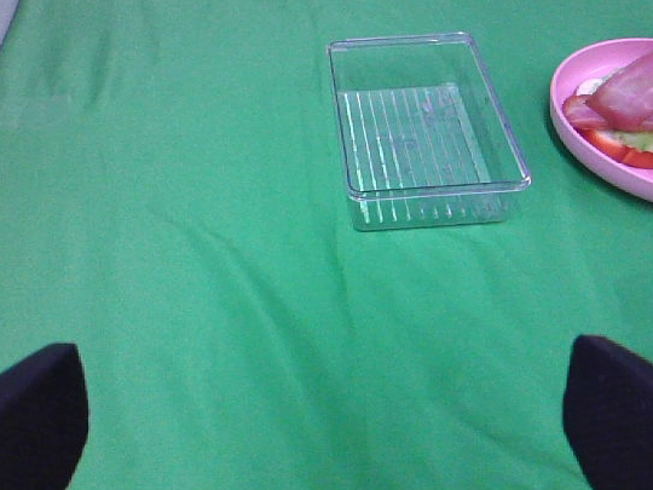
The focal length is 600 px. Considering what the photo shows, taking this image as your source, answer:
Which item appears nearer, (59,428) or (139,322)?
(59,428)

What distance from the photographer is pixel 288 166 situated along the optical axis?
0.51m

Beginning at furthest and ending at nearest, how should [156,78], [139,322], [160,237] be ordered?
1. [156,78]
2. [160,237]
3. [139,322]

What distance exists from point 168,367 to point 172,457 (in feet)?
0.19

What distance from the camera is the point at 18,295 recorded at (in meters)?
0.43

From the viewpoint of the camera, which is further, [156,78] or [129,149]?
[156,78]

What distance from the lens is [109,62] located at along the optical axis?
596mm

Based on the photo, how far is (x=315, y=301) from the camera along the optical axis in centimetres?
42.3

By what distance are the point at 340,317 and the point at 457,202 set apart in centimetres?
12.7

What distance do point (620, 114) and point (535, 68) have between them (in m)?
0.13

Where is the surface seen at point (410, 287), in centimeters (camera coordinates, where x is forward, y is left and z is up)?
(43.0, -6.0, -3.0)

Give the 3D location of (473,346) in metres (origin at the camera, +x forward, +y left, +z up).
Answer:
(0.401, -0.098, -0.068)

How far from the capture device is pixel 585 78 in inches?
22.03

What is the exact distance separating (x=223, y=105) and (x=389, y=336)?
0.28 meters

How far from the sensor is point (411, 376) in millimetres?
388

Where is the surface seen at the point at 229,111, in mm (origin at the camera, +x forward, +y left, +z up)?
(550, 90, 124)

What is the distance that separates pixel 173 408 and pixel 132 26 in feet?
1.45

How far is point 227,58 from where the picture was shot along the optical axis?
1.971ft

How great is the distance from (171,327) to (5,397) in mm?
323

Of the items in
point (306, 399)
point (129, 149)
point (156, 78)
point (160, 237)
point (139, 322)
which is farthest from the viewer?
point (156, 78)

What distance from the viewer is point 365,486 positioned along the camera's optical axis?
13.67 inches

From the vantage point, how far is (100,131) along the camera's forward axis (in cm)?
53.4
